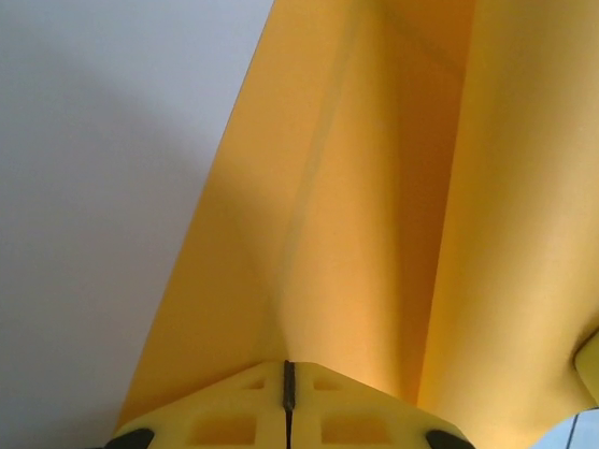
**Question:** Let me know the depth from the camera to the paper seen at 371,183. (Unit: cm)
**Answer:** 10.2 cm.

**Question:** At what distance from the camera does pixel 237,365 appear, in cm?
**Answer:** 8.7 cm.

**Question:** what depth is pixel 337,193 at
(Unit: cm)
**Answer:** 9.6 cm.

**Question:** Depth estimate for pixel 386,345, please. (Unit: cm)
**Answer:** 11.5 cm.

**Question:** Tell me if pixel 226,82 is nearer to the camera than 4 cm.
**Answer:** Nope.

